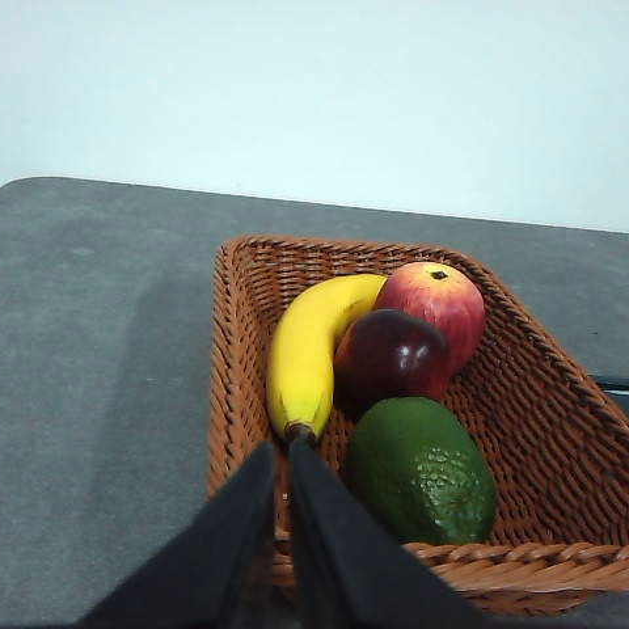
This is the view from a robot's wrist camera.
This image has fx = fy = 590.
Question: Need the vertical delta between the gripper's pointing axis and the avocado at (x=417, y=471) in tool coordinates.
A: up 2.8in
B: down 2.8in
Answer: B

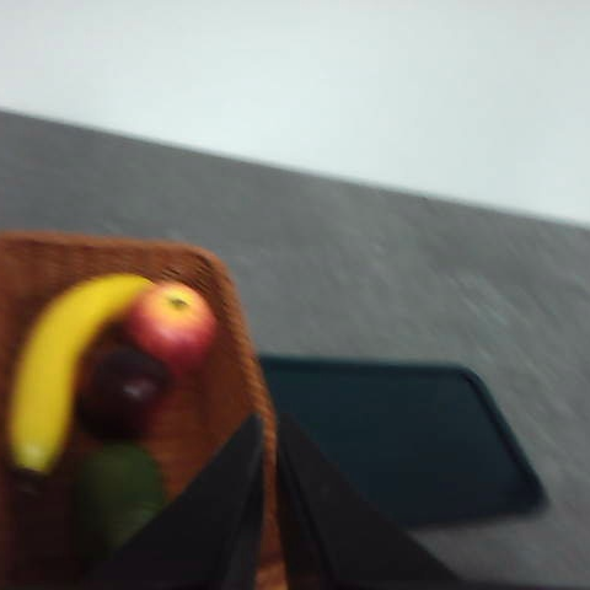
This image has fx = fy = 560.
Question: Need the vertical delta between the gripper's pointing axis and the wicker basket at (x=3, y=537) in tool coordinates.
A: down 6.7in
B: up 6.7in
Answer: A

